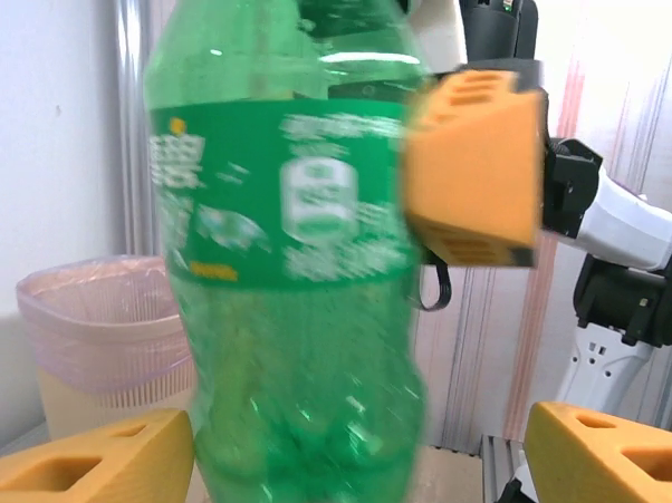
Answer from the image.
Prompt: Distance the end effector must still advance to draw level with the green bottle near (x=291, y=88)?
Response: Around 1.4 centimeters to go.

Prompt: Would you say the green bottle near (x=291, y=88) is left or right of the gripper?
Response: Left, that's it.

